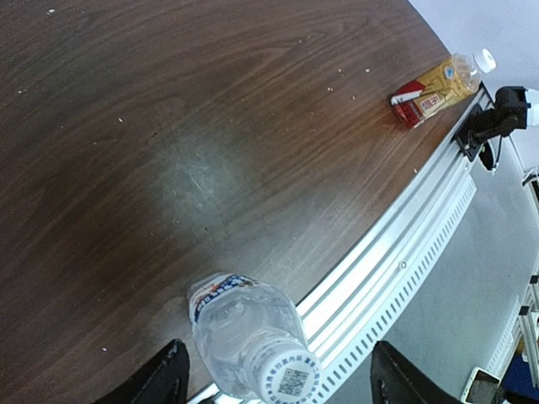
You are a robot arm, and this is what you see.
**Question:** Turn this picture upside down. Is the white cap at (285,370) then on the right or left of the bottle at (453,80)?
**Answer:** Right.

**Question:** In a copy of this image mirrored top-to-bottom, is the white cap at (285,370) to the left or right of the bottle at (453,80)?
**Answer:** Left.

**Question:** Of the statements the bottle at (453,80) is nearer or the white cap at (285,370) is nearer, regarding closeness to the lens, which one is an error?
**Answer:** The bottle is nearer.

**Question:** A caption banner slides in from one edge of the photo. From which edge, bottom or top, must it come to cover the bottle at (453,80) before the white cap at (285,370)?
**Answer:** Top.

